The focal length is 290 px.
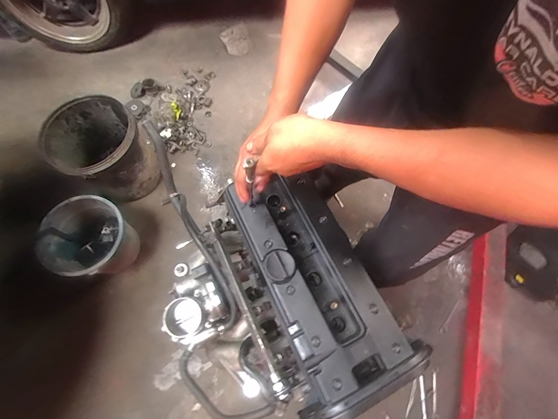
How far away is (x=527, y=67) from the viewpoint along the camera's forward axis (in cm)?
17.8

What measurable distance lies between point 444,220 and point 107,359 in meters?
1.166

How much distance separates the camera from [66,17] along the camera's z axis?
1.336 m

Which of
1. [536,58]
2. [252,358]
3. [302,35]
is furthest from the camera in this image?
[252,358]

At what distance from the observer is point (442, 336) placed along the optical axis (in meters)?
1.059

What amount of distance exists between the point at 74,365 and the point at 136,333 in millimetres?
246

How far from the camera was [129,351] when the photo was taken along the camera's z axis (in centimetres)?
103.2

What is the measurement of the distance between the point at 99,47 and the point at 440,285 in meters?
1.972

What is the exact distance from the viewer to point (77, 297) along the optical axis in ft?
3.542

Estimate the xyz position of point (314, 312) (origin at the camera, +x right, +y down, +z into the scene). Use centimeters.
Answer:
(6.3, 18.0, 50.2)

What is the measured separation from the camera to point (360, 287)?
0.527 metres

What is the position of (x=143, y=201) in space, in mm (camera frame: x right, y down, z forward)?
(-560, -34, 1183)

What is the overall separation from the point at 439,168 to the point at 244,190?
0.294 metres

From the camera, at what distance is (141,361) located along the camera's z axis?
1.028 meters

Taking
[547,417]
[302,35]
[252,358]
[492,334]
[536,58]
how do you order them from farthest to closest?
1. [547,417]
2. [492,334]
3. [252,358]
4. [302,35]
5. [536,58]

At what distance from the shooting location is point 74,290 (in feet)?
3.514

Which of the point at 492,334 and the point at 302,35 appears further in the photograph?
the point at 492,334

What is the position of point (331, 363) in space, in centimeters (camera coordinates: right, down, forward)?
(8.7, 25.4, 47.4)

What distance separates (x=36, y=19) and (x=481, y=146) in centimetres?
174.4

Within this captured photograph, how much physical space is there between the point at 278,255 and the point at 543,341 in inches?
47.37

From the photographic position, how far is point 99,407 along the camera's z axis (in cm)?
97.9

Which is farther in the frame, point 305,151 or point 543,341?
point 543,341

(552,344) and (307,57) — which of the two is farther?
(552,344)
